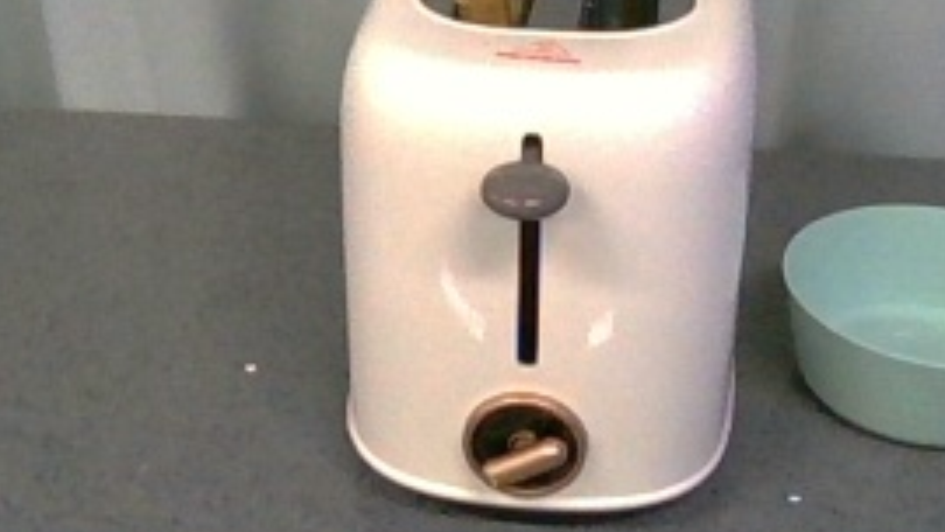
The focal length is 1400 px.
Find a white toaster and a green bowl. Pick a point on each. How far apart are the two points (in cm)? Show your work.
White toaster: pixel (544, 173), depth ≈ 38.2 cm
Green bowl: pixel (939, 323), depth ≈ 58.1 cm
Difference across the image ≈ 17.2 cm
Depth difference = 58.1 - 38.2 = 19.9 cm
Distance = √(difference across the image² + depth difference²) = √(17.2² + 19.9²) = 26.3 cm
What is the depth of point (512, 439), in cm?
43.9
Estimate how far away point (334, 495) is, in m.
0.488
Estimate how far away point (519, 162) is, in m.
0.385
